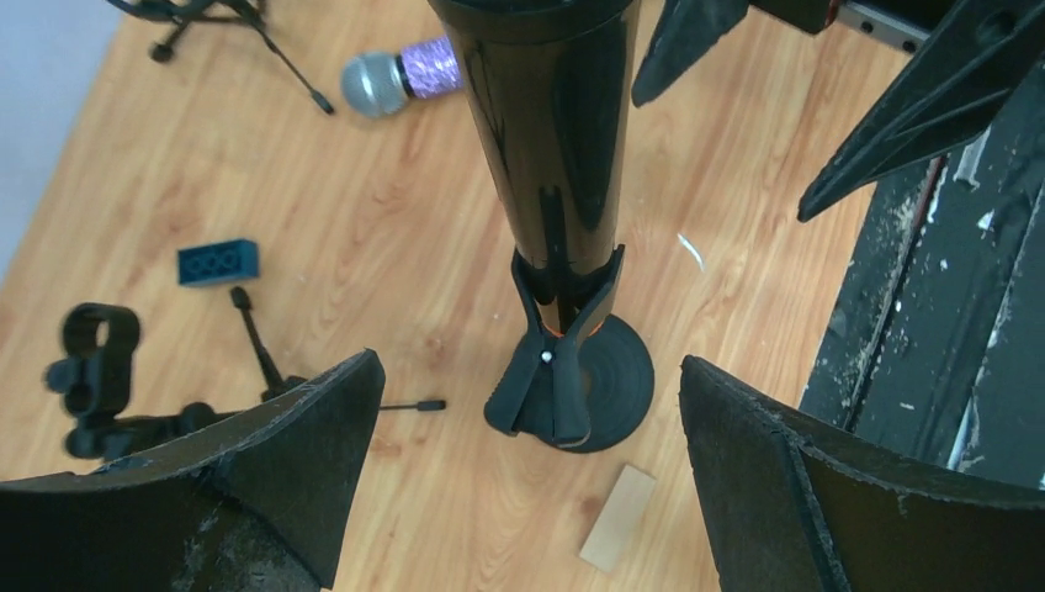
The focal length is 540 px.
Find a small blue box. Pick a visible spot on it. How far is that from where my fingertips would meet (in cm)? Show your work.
Where the fingertips would meet: pixel (526, 363), depth ≈ 14.9 cm
Small blue box: pixel (223, 262), depth ≈ 44.9 cm
Forward = object depth - fingertip depth = 44.9 - 14.9 = 30.0 cm
Right of the fingertips ≈ -26.0 cm
Down from the fingertips ≈ -5.0 cm
Straight-line distance = √(forward² + right² + down²) = √(30.0² + (-26.0)² + (-5.0)²) = 40.0 cm
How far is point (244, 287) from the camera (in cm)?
46.7
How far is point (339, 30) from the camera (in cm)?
48.3
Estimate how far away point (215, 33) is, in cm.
50.3
